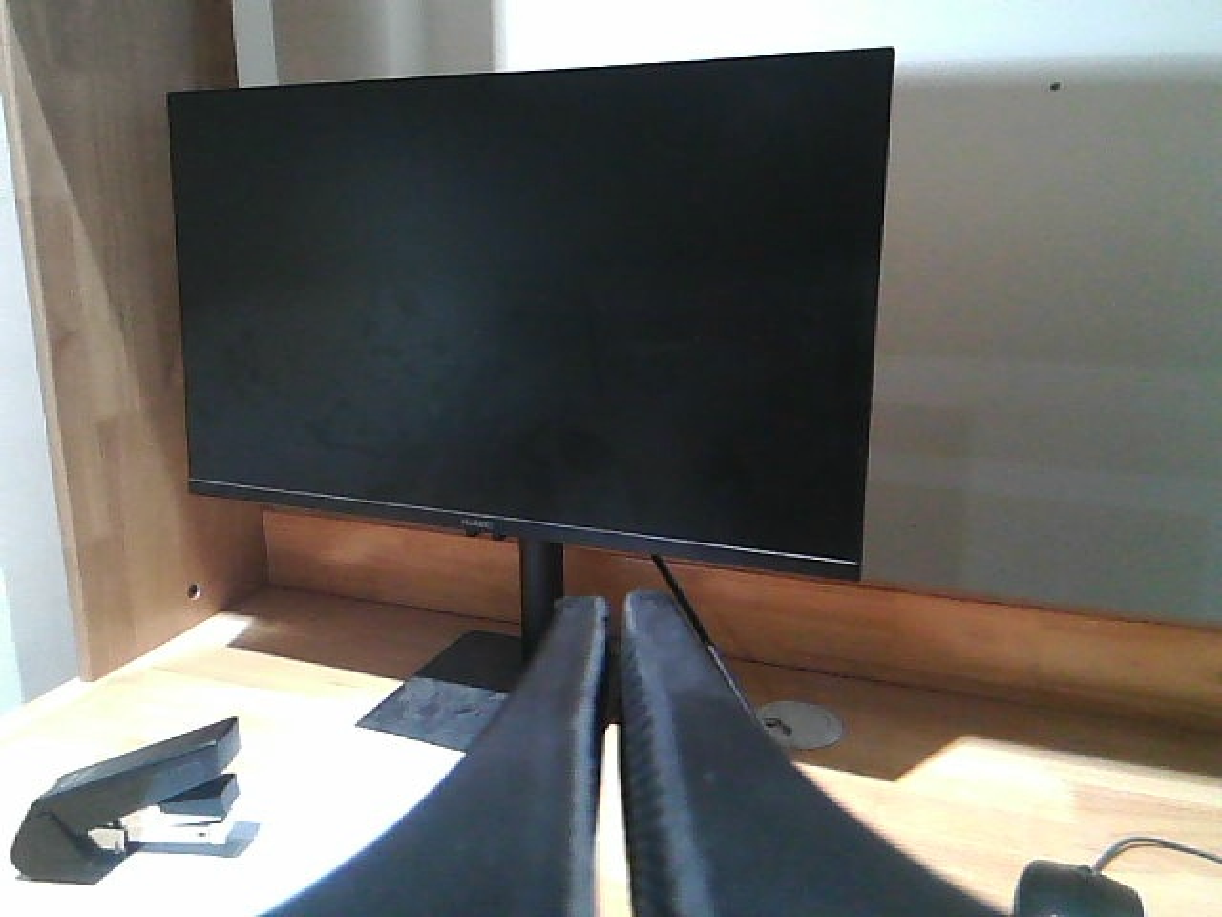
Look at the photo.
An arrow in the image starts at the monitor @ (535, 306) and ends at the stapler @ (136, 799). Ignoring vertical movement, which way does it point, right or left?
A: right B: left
B: left
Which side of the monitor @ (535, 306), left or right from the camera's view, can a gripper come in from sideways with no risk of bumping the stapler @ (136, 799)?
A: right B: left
A: right
